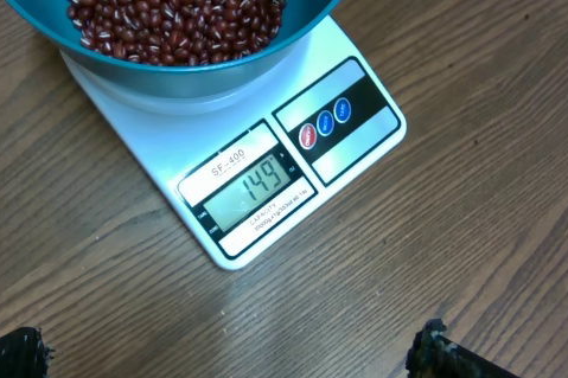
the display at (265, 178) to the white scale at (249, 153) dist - 17 millimetres
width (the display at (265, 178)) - 21 millimetres
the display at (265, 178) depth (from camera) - 228 millimetres
